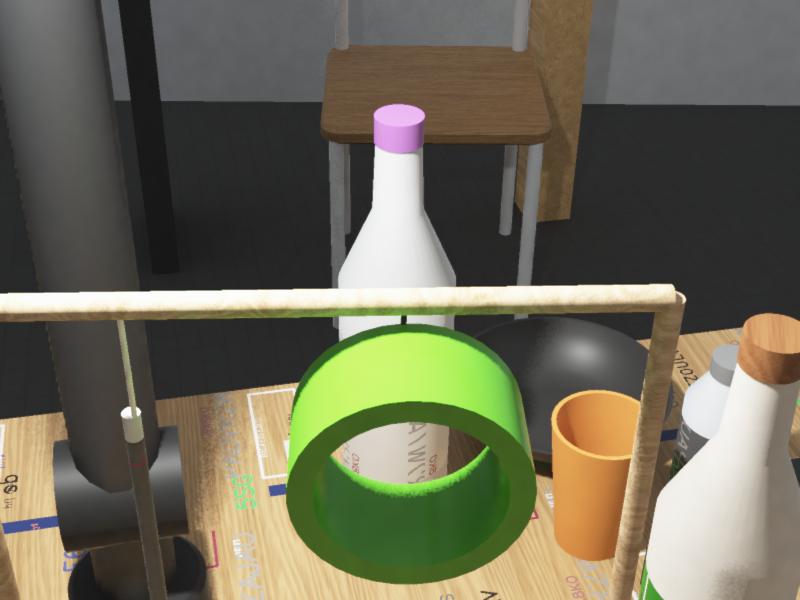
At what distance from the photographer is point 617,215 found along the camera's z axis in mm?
2867

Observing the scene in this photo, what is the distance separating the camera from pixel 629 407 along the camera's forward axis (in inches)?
31.30

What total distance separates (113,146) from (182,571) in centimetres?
30.8

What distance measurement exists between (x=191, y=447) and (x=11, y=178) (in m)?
2.277

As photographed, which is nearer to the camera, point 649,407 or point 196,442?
point 649,407

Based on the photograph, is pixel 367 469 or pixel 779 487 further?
pixel 367 469

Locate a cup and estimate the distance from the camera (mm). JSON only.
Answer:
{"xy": [589, 475], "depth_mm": 757}

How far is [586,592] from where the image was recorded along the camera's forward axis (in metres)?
0.787

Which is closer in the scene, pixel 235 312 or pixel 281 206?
pixel 235 312

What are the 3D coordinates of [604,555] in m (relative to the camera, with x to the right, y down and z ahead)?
(0.140, 0.175, 0.808)

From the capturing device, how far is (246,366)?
7.726 feet

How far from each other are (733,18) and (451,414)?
3072 millimetres

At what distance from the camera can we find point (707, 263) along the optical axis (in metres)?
2.693

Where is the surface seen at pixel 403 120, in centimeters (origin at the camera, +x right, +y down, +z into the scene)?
(0.2, -10.5, 69.0)

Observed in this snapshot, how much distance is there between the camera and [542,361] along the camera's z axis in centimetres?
97.5

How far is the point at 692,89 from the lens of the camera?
3368 mm

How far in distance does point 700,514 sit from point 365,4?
110.94 inches

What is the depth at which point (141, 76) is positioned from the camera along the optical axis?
2358mm
